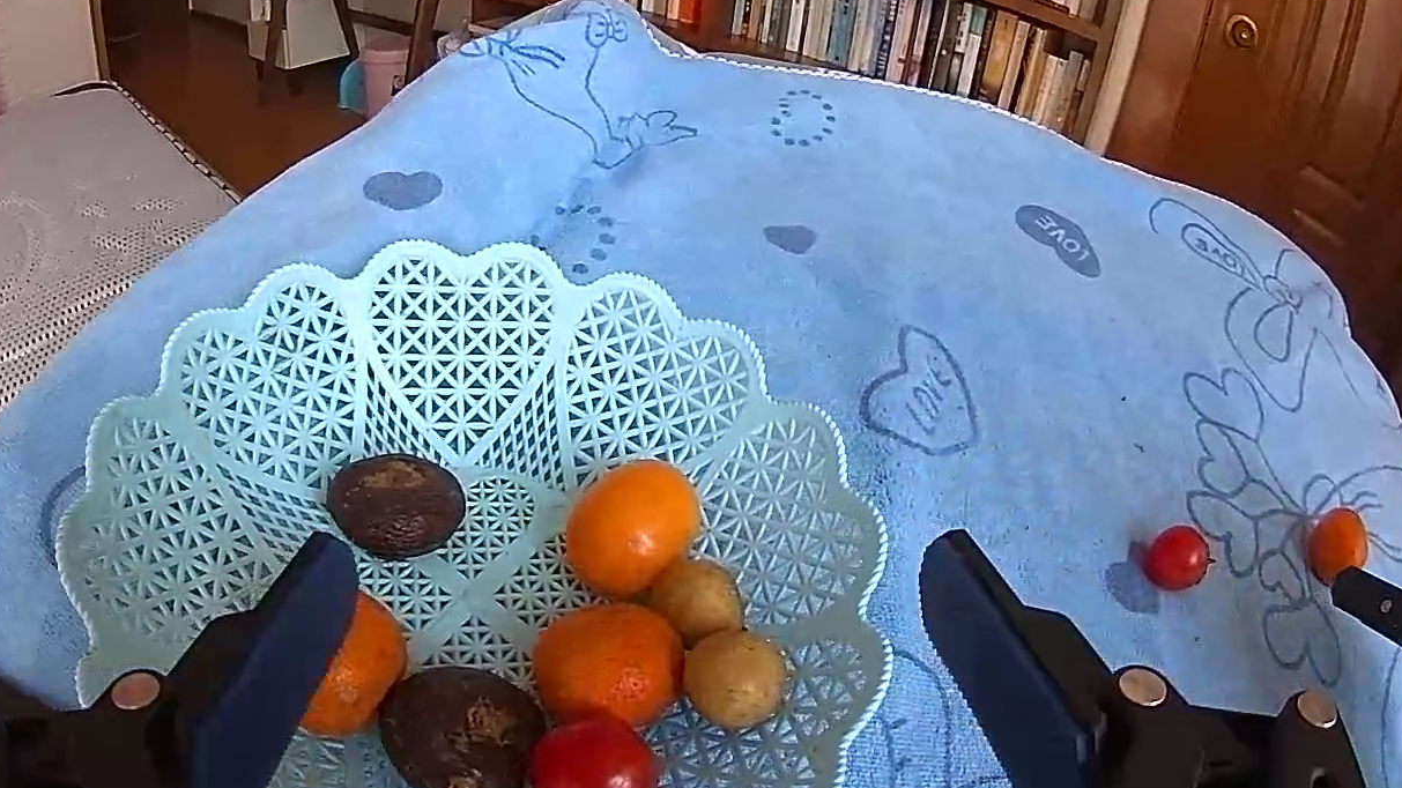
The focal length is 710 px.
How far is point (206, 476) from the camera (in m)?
0.182
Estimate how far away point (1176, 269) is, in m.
0.417
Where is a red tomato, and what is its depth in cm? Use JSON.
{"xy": [592, 771], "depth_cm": 13.4}
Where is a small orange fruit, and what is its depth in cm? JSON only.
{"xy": [637, 515], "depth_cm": 19.6}
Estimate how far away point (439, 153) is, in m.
0.316
